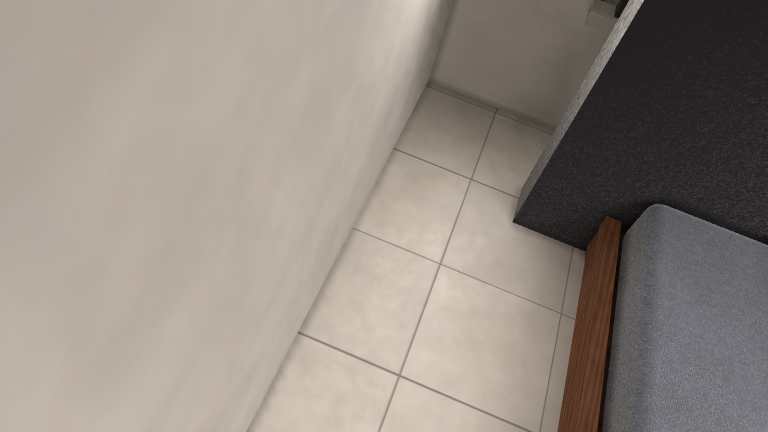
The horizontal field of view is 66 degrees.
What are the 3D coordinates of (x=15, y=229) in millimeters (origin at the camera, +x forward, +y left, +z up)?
(502, 314, -12)

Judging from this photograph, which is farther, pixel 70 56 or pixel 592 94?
pixel 592 94

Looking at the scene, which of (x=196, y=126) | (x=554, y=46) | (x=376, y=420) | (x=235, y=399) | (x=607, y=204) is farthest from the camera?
(x=554, y=46)

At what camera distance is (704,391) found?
1.991 meters

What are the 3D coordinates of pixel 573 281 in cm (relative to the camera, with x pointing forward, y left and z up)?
(284.0, -91.5, -31.6)

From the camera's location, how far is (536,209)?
2879 millimetres

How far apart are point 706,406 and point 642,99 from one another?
3.718ft

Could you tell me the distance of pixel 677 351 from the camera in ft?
6.793

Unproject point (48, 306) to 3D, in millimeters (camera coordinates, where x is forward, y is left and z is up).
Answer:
(595, 340, -92)

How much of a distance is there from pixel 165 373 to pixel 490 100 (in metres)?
2.864

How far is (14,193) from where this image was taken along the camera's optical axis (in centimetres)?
48.3

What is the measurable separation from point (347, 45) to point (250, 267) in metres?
0.549

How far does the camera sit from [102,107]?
55.2 cm

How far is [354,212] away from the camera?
8.715 ft

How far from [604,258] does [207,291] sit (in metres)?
1.972

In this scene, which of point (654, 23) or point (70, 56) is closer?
point (70, 56)

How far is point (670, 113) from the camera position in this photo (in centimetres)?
227.8

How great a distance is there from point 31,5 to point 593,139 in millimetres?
2358

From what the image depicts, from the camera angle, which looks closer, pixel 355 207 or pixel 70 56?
pixel 70 56

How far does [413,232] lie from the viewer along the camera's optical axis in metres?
2.840

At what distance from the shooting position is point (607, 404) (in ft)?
7.053

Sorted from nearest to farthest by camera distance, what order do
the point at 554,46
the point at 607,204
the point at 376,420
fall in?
1. the point at 376,420
2. the point at 607,204
3. the point at 554,46

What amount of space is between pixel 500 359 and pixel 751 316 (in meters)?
0.967
